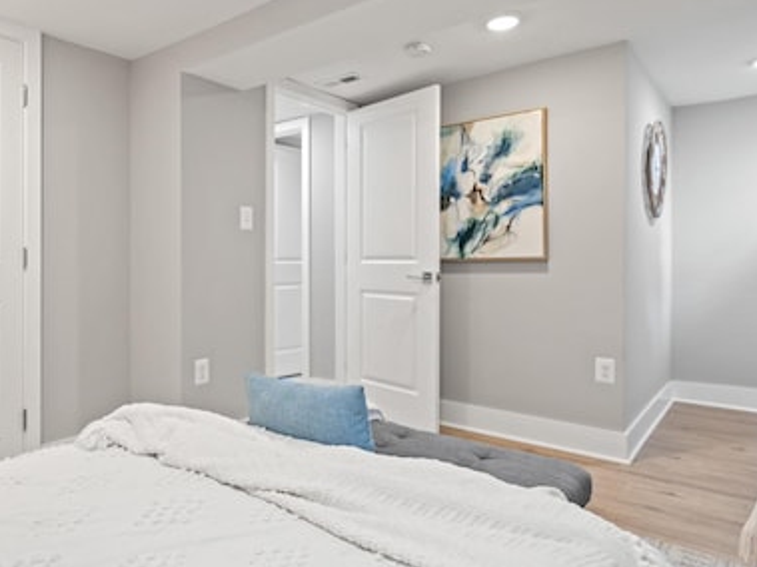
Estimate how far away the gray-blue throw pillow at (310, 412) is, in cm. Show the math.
Endpoints: (248, 404), (370, 419)
Real span ≈ 36.8 cm
Apparent span = √((370 - 248)² + (419 - 404)²) = 123 px
Focal length ≈ 600 px
Depth = focal length · real span / apparent span = 600 · 36.8 / 123 = 179.5 cm
